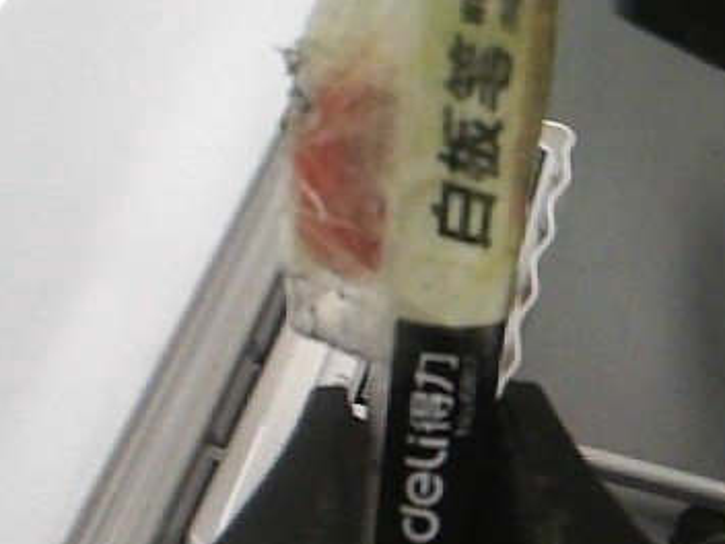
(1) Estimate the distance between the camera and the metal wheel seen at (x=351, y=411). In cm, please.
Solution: No metal wheel visible.
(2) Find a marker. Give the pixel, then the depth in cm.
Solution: (x=458, y=215), 9.8 centimetres
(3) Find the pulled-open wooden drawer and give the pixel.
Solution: Not in view.
